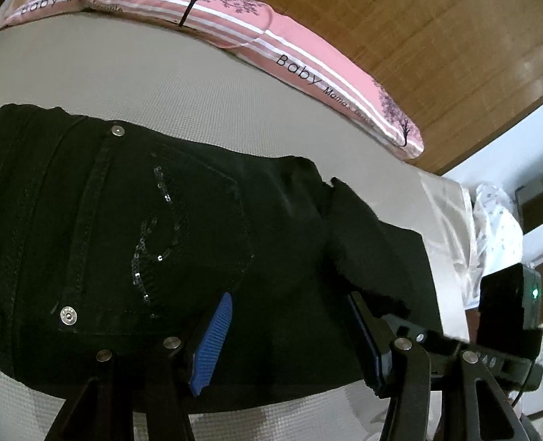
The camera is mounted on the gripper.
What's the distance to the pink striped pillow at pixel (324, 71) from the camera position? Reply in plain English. The camera is 40.5 cm from the pink striped pillow at pixel (324, 71).
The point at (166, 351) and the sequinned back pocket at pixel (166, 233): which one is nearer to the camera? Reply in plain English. The closer one is the point at (166, 351).
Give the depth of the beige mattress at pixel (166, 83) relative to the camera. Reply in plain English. Depth: 24.3 cm.
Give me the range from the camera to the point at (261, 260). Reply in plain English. I'd estimate 19.2 cm.
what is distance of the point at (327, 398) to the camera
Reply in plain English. Somewhere near 16.5 cm.
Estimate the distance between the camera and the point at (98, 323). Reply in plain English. The camera is 10.4 cm from the point at (98, 323).
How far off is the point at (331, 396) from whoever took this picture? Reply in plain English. Approximately 16.7 cm.
